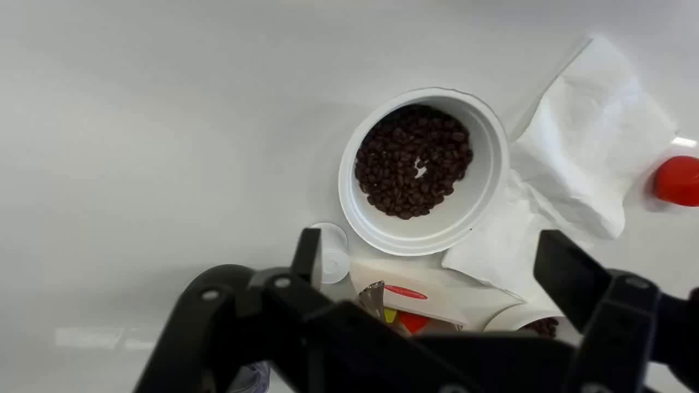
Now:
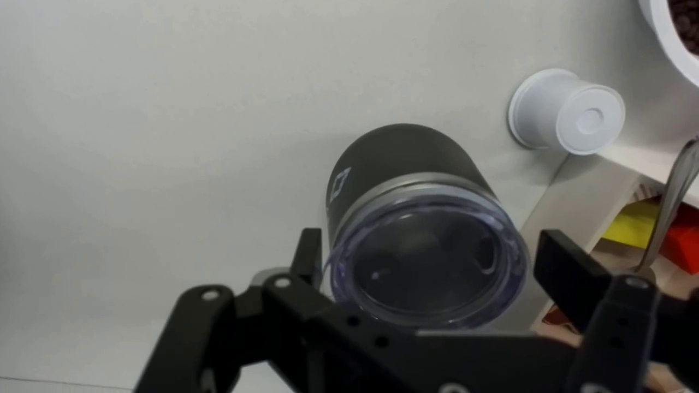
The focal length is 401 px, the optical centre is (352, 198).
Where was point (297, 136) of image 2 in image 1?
[158, 270]
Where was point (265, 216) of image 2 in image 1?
[140, 319]
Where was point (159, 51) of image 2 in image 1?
[53, 228]
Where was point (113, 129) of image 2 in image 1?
[20, 275]
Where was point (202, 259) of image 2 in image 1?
[96, 350]
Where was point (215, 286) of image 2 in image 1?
on the gripper
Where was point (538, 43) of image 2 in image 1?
[310, 210]
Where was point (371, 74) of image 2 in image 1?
[205, 232]
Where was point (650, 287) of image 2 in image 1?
on the gripper
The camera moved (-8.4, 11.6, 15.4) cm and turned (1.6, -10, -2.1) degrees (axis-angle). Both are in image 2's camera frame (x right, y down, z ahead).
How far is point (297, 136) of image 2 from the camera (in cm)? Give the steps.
Same point in image 1: (158, 270)
Lens distortion: small
Corrected for the turn = (158, 270) rotated by (-1.6, 10, 2.1) degrees = (235, 271)
Disparity in y = 271 - 136 = 135 px
Pixels from centre = 271 - 198 = 73 px
Depth = (focal length · move down - pixels from centre · move ahead) / disparity = (401 · 11.6 - 73 · 15.4) / 135 = (4651.6 - 1124.2) / 135 = 3527.4 / 135 = 26.1 cm
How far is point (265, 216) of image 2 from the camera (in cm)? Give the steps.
Same point in image 1: (140, 319)
Lens distortion: small
Corrected for the turn = (140, 319) rotated by (-1.6, 10, 2.1) degrees = (217, 316)
Disparity in y = 316 - 216 = 100 px
Pixels from centre = 316 - 198 = 118 px
Depth = (focal length · move down - pixels from centre · move ahead) / disparity = (401 · 11.6 - 118 · 15.4) / 100 = (4651.6 - 1817.2) / 100 = 2834.4 / 100 = 28.3 cm
